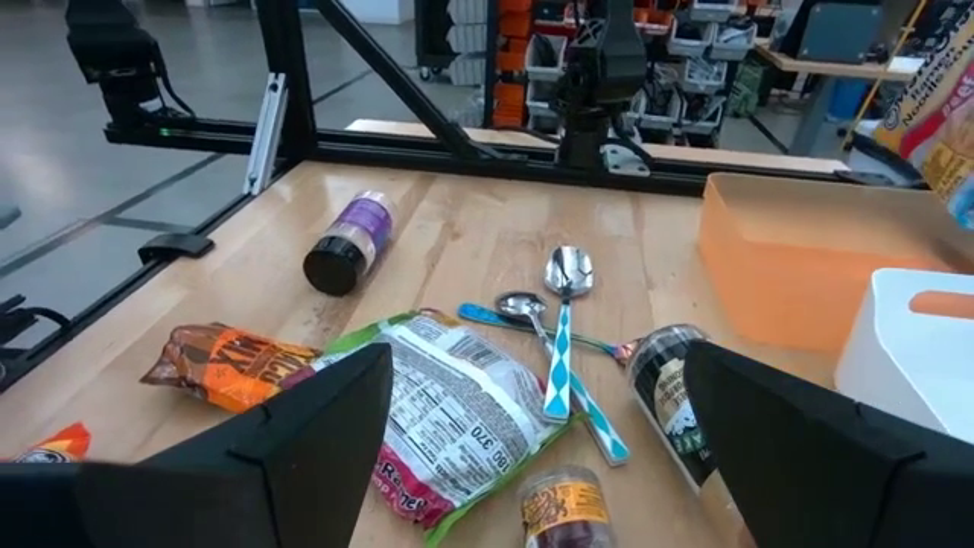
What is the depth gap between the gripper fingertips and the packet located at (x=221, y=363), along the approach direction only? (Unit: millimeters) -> 165 millimeters or so.
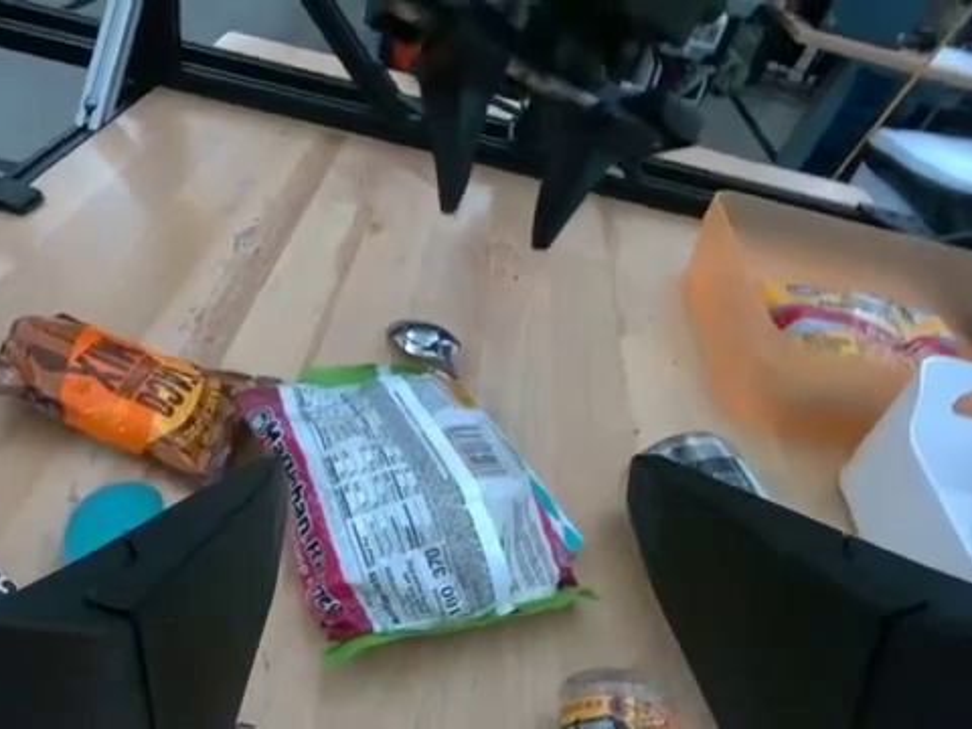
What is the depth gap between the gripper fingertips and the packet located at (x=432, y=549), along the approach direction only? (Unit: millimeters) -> 117 millimeters or so.
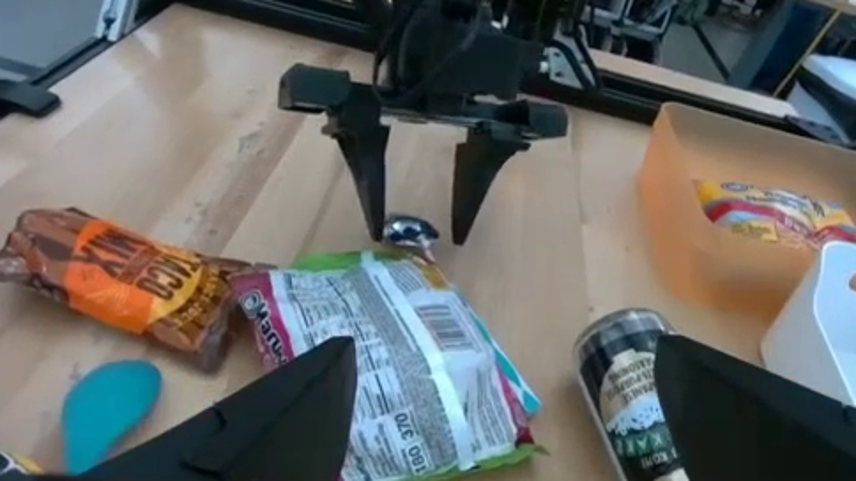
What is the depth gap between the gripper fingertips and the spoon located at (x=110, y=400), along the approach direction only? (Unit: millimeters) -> 117 millimeters or so.
